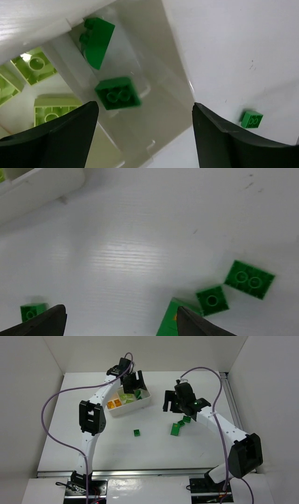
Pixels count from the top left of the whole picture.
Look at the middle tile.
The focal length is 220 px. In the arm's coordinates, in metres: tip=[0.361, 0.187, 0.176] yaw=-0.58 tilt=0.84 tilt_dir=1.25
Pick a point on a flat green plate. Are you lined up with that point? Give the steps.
Flat green plate: pixel (168, 330)
Spot straight below the gripper: (158, 289)
Gap right in the picture ≈ 0.018 m
Gap up in the picture ≈ -0.047 m
Picture right, in the arm's axes = (cos(yaw), sin(yaw)) = (cos(-0.58), sin(-0.58)) = (0.836, -0.548)
Picture up, in the arm's axes = (-sin(yaw), cos(yaw)) = (0.548, 0.836)
Move = gap right × picture right + gap up × picture up = 0.018 × (0.836, -0.548) + (-0.047) × (0.548, 0.836) = (-0.011, -0.049) m
Goal = tip + move = (0.361, 0.187) + (-0.011, -0.049) = (0.350, 0.138) m
Distance to move = √((-0.011)² + (-0.049)²) = 0.050 m
Lined up (within 0.02 m)? 0.050 ≥ 0.02, so no
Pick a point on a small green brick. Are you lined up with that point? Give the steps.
Small green brick: pixel (212, 299)
Spot straight below the gripper: (158, 289)
Gap right in the picture ≈ 0.070 m
Gap up in the picture ≈ -0.009 m
Picture right, in the arm's axes = (cos(yaw), sin(yaw)) = (cos(-0.58), sin(-0.58)) = (0.836, -0.548)
Picture up, in the arm's axes = (-sin(yaw), cos(yaw)) = (0.548, 0.836)
Move = gap right × picture right + gap up × picture up = 0.070 × (0.836, -0.548) + (-0.009) × (0.548, 0.836) = (0.054, -0.046) m
Goal = tip + move = (0.361, 0.187) + (0.054, -0.046) = (0.415, 0.141) m
Distance to move = √(0.054² + (-0.046)²) = 0.071 m
Lined up (within 0.02 m)? 0.071 ≥ 0.02, so no
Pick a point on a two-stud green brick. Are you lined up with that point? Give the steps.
Two-stud green brick: pixel (249, 278)
Spot straight below the gripper: (158, 289)
Gap right in the picture ≈ 0.109 m
Gap up in the picture ≈ 0.016 m
Picture right, in the arm's axes = (cos(yaw), sin(yaw)) = (cos(-0.58), sin(-0.58)) = (0.836, -0.548)
Picture up, in the arm's axes = (-sin(yaw), cos(yaw)) = (0.548, 0.836)
Move = gap right × picture right + gap up × picture up = 0.109 × (0.836, -0.548) + 0.016 × (0.548, 0.836) = (0.100, -0.046) m
Goal = tip + move = (0.361, 0.187) + (0.100, -0.046) = (0.461, 0.141) m
Distance to move = √(0.100² + (-0.046)²) = 0.110 m
Lined up (within 0.02 m)? 0.110 ≥ 0.02, so no
